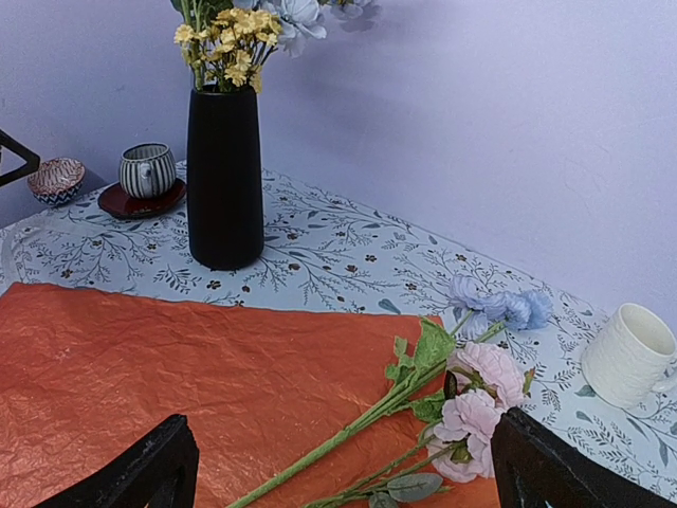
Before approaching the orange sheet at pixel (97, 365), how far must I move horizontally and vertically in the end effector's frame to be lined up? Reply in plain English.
In the end effector's frame, pointing the fingers straight at the orange sheet at pixel (97, 365) calls for a shift of 0.228 m to the left and 0.126 m down.

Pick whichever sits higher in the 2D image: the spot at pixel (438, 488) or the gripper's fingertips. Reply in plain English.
In the 2D image, the gripper's fingertips appear higher than the spot at pixel (438, 488).

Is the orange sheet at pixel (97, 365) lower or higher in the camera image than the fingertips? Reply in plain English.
In the camera image, the orange sheet at pixel (97, 365) appears higher than the fingertips.

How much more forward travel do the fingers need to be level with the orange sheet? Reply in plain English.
The remaining forward travel before the fingers are even with the orange sheet is 0.142 m.

